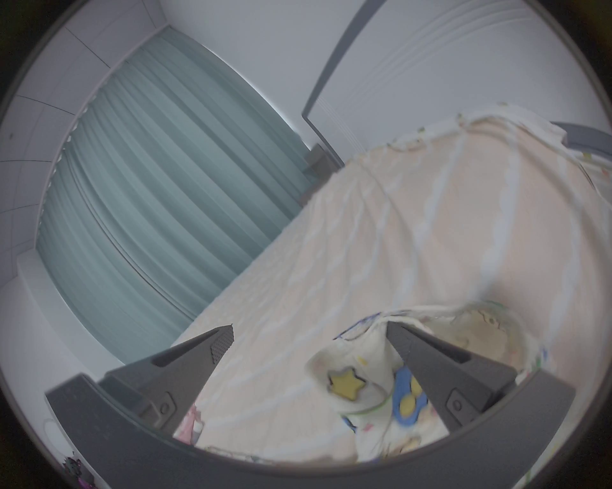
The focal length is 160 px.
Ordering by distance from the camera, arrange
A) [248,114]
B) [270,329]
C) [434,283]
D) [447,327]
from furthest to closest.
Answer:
[248,114] → [270,329] → [434,283] → [447,327]

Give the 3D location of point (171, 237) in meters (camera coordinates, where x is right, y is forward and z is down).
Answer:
(-1.034, 1.056, -0.052)

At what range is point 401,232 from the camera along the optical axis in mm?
181

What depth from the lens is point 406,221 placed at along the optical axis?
0.173 meters

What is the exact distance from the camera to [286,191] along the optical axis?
1.286 metres

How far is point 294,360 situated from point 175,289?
4.719 feet

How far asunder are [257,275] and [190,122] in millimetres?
1258

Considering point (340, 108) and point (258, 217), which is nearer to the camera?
point (340, 108)

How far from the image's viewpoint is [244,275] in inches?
34.67

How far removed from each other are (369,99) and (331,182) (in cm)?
35.3

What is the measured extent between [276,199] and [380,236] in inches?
44.98

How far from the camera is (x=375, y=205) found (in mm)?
244

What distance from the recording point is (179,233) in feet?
3.500

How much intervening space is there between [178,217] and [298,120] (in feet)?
3.666

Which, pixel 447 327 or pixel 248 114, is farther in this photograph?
pixel 248 114

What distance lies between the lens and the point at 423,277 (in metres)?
0.139

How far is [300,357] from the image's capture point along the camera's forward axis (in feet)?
0.731

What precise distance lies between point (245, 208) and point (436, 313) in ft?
4.075

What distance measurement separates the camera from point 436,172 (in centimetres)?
15.9

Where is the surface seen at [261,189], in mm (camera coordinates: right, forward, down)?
(-333, 1179, -412)

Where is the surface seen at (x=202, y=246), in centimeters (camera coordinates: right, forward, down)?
(-79.5, 113.9, 1.9)

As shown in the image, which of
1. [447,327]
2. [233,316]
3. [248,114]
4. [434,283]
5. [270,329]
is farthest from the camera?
[248,114]

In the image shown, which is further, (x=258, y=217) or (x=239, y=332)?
(x=258, y=217)
